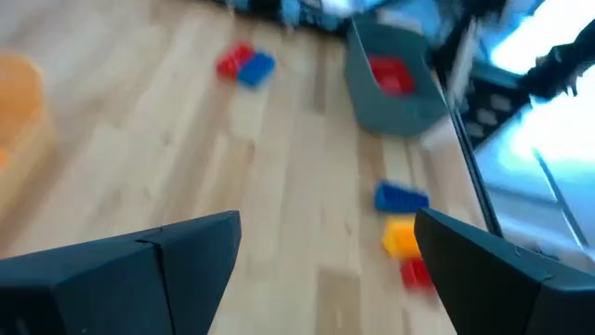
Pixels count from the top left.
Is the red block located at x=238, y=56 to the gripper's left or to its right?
Left
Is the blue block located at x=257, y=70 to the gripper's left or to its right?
Left
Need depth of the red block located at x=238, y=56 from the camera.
Approx. 17.2 in
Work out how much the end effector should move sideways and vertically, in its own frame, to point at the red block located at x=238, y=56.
4.0 in left, 2.4 in up
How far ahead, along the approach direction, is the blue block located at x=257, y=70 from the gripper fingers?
Approx. 14.1 in
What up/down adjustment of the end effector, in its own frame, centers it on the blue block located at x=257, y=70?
1.7 in up
